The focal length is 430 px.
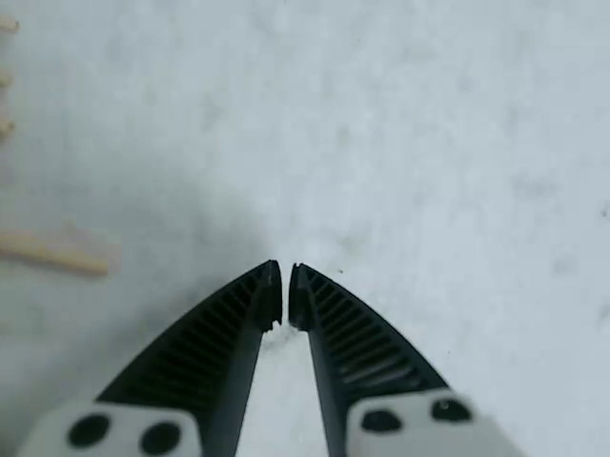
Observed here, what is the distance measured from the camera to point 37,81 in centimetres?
13.4

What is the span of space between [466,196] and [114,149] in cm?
13.7

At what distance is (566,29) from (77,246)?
0.23m

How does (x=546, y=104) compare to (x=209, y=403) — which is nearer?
(x=209, y=403)

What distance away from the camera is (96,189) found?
0.14m

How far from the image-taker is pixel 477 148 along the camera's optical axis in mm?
186

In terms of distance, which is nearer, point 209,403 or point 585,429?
point 209,403

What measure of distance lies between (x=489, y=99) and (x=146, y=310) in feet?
0.53

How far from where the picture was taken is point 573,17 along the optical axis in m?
0.20

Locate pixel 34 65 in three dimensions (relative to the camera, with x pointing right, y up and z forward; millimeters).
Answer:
(-87, 51, 134)

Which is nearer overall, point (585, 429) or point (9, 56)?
point (9, 56)

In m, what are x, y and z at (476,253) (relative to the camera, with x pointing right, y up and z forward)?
(0.070, -0.011, 0.186)

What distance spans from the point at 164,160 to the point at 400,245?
3.74 inches

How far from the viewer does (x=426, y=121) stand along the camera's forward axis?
178 mm

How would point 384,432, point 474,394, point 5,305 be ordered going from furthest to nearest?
point 474,394, point 5,305, point 384,432

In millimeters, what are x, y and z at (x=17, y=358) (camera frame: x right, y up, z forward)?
(-92, -40, 133)

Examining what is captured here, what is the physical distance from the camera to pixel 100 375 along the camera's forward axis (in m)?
0.14

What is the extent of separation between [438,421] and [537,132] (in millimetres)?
162

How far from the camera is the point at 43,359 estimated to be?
0.13 m

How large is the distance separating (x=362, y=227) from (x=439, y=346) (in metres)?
0.06

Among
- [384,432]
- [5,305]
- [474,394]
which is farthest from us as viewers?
[474,394]

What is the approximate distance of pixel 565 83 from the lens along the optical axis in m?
0.20

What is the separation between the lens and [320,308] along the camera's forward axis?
113 mm
